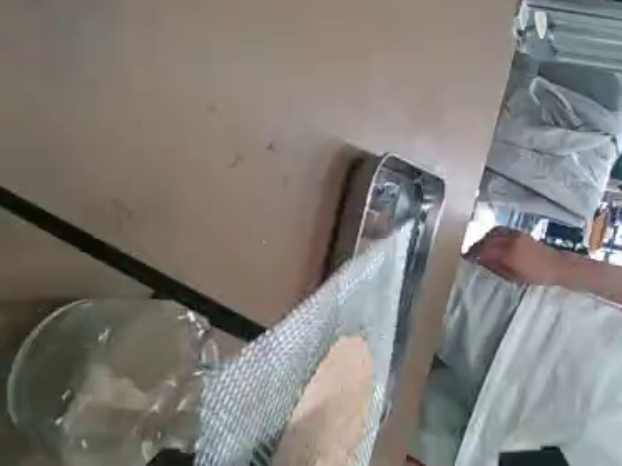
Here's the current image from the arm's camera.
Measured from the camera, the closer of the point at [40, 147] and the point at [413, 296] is the point at [40, 147].
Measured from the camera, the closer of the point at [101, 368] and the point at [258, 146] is the point at [101, 368].
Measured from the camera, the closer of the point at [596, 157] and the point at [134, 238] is the point at [134, 238].
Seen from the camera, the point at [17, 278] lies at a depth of 25 centimeters.
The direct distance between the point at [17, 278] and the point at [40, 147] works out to 5 centimeters.
